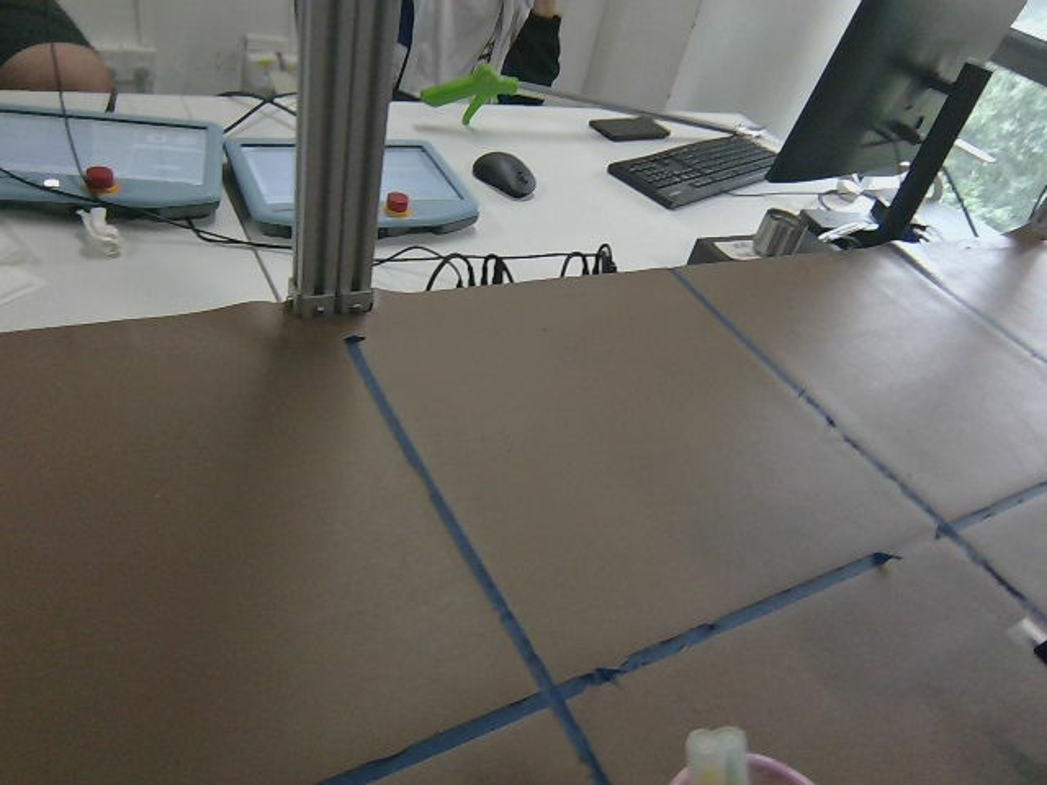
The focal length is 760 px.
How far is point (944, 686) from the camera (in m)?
0.514
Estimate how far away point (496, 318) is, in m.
0.721
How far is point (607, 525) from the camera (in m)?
0.554
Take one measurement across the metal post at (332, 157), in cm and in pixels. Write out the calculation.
Physical span: about 6.2 cm
Edge pixels: (298, 156), (381, 159)
Apparent span = sqrt((381 - 298)^2 + (159 - 156)^2) = 83 px
